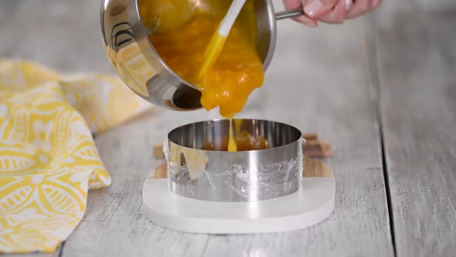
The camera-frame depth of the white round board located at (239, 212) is 1.14 m.
